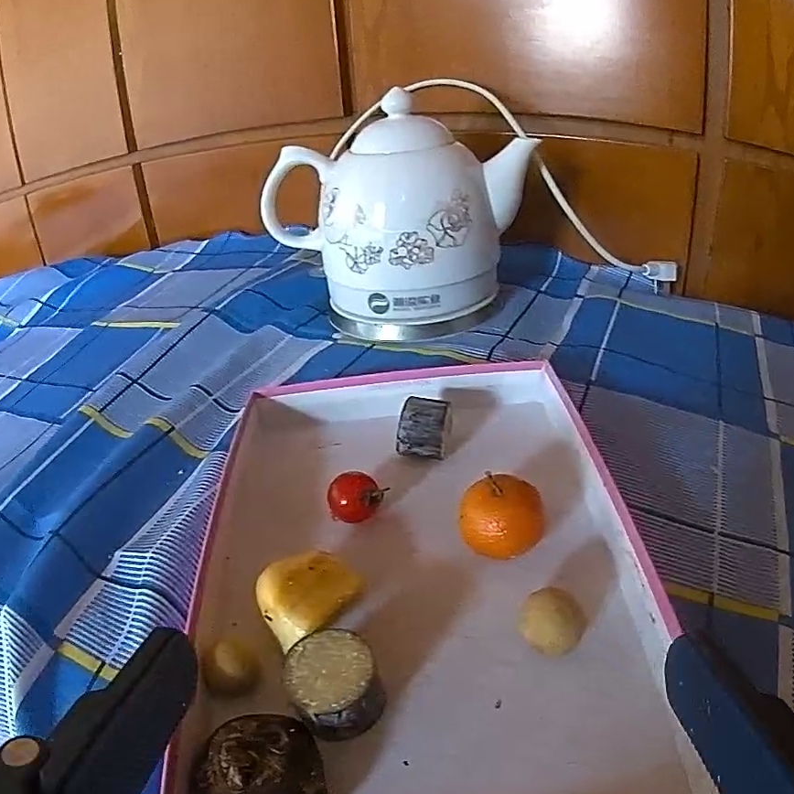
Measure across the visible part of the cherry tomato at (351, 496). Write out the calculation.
Physical size ≈ 2.7 cm
Opposite edges: (327, 487), (379, 507)
Size in the image = √((379 − 327)² + (507 − 487)²) = 56 px
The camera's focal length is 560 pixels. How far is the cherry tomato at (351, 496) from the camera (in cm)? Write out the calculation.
Distance = focal length × physical size / size in the image = 560 × 2.7 / 56 = 27.0 cm
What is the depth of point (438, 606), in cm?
24.4
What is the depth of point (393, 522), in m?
0.28
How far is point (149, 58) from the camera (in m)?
0.55
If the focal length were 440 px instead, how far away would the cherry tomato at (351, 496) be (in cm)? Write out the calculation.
Distance = focal length × physical size / size in the image = 440 × 2.7 / 56 = 21.2 cm
